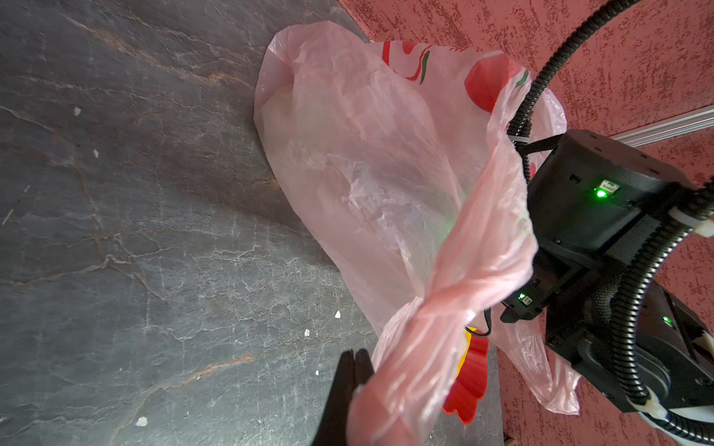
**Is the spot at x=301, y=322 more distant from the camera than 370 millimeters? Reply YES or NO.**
NO.

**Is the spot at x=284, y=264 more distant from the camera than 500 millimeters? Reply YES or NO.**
NO.

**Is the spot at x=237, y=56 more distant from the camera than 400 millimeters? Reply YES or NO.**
NO.

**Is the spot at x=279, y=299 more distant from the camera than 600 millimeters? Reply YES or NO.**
NO.

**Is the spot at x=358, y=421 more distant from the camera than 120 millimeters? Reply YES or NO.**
NO.

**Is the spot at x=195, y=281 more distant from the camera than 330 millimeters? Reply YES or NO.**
NO.

